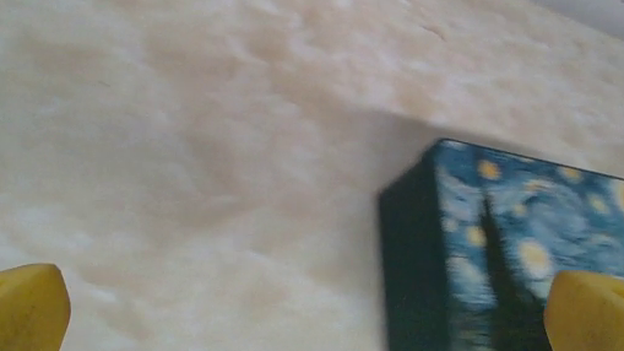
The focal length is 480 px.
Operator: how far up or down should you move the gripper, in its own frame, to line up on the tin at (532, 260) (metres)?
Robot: Down by 0.117 metres
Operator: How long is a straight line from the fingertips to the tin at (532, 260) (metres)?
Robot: Approximately 0.219 metres
